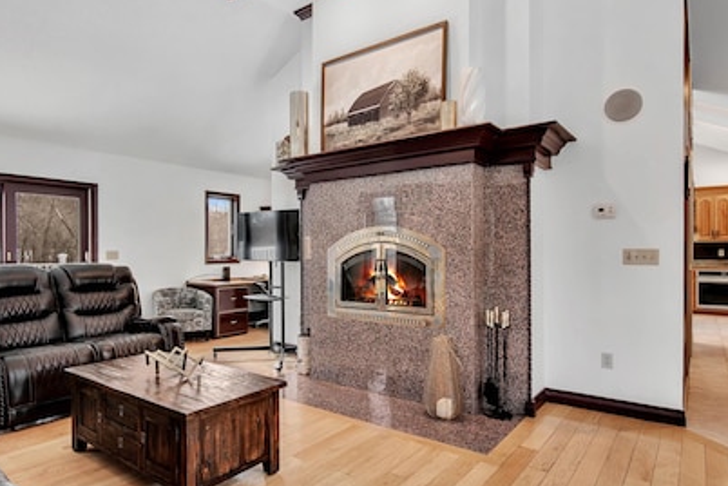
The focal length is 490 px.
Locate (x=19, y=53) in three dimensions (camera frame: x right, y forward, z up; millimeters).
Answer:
(-3136, 4102, 1720)

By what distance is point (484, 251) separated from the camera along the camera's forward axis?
12.7 ft

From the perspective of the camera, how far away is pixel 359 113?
4.24m

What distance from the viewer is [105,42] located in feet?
14.5

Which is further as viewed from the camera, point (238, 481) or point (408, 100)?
point (408, 100)

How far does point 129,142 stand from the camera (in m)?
6.00

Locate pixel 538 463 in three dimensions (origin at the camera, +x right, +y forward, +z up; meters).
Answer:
(0.97, 2.97, -1.26)

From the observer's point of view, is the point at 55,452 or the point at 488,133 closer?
the point at 55,452

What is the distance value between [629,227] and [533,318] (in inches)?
36.1

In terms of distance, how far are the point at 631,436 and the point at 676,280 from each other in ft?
3.61

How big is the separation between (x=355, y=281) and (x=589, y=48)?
8.22ft

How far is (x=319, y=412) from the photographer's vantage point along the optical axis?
3.65 meters

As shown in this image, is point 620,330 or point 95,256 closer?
point 620,330

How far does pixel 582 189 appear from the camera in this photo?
156 inches

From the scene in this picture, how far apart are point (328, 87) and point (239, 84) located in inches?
79.0

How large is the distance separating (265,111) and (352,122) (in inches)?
111

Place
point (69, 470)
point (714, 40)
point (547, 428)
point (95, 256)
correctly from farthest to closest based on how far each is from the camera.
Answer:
point (95, 256)
point (714, 40)
point (547, 428)
point (69, 470)

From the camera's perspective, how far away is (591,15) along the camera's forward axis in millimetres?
3943

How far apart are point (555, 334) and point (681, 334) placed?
30.7 inches

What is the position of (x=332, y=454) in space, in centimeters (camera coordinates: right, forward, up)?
(-21, 293, -126)

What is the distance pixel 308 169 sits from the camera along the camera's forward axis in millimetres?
4493

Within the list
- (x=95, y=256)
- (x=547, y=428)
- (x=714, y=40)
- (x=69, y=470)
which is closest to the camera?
(x=69, y=470)

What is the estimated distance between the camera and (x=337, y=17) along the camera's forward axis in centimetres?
451
